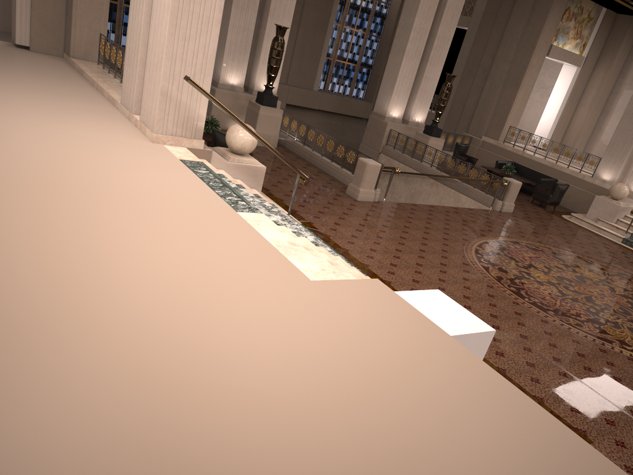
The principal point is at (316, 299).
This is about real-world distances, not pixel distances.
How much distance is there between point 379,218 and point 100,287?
301 inches

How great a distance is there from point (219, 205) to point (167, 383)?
3.26m

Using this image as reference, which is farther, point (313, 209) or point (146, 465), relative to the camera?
point (313, 209)

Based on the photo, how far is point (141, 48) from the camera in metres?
7.78

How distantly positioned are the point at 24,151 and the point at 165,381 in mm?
4126

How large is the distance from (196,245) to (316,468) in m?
2.65

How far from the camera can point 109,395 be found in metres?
2.78

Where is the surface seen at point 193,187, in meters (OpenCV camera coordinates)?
(-1.39, -1.27, 6.18)

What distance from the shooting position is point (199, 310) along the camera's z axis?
12.4ft

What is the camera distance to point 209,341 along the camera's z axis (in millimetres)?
3461

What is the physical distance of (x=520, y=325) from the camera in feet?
25.0

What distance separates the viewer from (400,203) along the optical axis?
479 inches

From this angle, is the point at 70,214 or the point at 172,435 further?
the point at 70,214

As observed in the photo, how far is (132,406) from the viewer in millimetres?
2757

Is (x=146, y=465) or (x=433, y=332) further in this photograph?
(x=433, y=332)

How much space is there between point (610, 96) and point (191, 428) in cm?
2436

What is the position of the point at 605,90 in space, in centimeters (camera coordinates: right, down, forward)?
(1139, -825, 2147)

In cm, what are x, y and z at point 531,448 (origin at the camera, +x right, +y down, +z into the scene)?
(131, 91, 332)

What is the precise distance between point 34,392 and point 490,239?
33.6ft

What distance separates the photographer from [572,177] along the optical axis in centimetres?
1722

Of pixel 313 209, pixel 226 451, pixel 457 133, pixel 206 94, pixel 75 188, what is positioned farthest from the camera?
pixel 457 133

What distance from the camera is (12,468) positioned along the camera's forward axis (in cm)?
225

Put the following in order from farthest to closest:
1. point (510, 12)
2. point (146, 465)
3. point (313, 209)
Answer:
point (510, 12) → point (313, 209) → point (146, 465)
